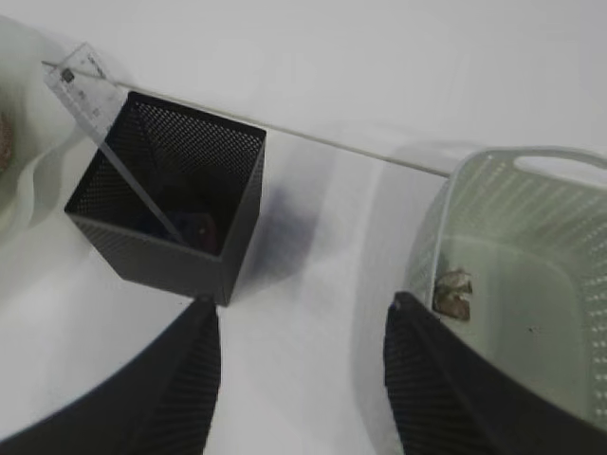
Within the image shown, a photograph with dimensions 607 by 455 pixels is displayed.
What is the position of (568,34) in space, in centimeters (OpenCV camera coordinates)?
(24.7, -16.4, 44.1)

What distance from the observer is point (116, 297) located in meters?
0.296

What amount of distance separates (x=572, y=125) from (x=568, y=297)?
15.3 centimetres

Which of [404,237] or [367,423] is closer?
[367,423]

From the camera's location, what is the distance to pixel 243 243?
28.1cm

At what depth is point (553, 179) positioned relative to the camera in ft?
0.926

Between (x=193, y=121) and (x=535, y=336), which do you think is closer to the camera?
(x=193, y=121)

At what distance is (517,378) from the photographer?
30.3 cm

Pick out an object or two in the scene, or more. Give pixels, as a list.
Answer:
- ruler [104, 122]

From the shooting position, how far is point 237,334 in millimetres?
295

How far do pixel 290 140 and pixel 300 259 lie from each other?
0.096 meters

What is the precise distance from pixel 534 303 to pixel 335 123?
7.68 inches

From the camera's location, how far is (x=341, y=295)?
1.027ft

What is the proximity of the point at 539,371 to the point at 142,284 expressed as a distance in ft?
0.861

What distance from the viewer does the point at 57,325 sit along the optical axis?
0.285m

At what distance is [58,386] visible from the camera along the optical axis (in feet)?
0.890

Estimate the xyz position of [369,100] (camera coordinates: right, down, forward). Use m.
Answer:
(0.053, -0.090, 0.384)

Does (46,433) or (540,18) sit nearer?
(46,433)
